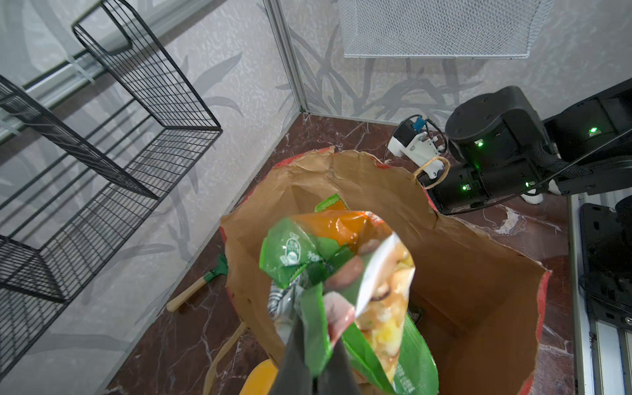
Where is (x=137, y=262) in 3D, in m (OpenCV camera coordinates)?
(-0.383, 0.134, 0.479)

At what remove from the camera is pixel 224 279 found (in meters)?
0.511

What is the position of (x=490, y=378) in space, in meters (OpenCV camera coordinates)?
(0.152, 0.146, 0.190)

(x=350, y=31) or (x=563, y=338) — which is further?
(x=350, y=31)

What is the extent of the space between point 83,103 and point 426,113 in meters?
0.770

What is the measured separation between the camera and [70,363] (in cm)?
41.5

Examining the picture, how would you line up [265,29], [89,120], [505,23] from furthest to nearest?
[265,29] → [505,23] → [89,120]

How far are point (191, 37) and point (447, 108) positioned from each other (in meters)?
0.659

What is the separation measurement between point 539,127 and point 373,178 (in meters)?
0.171

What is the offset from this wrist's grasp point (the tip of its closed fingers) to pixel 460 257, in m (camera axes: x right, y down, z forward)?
(0.165, 0.014, 0.155)

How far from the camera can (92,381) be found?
1.480ft

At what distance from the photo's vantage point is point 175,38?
44.4cm

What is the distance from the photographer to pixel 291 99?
0.797m

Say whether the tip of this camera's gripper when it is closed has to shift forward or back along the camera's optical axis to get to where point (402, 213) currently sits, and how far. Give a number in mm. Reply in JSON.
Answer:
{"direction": "forward", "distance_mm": 199}

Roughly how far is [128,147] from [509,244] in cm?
72.9

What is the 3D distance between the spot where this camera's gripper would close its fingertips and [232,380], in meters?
0.427

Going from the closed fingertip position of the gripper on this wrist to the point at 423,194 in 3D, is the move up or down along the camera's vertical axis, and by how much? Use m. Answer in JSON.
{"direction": "up", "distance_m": 0.052}

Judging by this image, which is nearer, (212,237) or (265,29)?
(212,237)

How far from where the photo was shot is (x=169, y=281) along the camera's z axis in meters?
0.549

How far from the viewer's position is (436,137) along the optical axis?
12.64 inches

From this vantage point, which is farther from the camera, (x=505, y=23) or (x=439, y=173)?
(x=505, y=23)

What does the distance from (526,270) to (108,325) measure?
68.7cm

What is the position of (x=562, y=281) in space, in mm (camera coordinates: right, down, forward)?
(411, 132, 366)

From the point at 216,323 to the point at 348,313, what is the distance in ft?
1.620

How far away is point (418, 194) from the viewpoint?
0.258 m

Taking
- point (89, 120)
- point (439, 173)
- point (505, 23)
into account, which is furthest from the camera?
point (505, 23)

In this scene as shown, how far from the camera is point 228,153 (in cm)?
61.9
